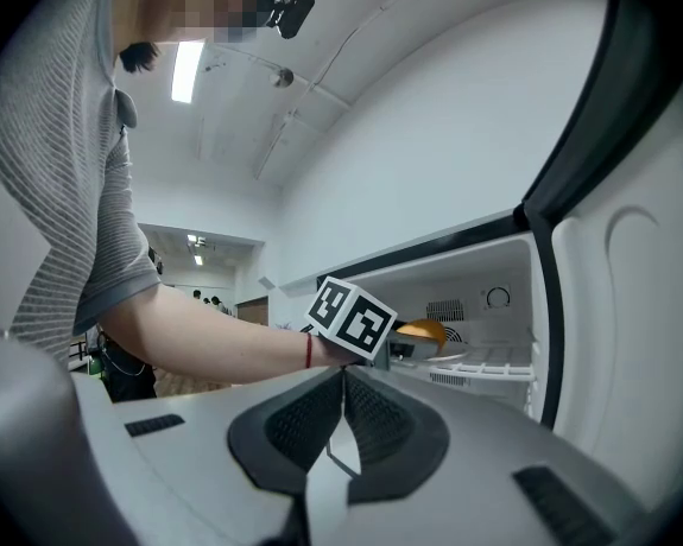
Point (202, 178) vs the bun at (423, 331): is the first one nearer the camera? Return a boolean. false
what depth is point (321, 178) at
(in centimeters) The camera is 170.5 cm from point (321, 178).
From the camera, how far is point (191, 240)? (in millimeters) Close to 3411 mm.
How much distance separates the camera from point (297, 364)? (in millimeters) I'd say 186 mm.
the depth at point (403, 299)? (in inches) I'd say 18.5 in.
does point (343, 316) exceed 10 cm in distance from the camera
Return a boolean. true
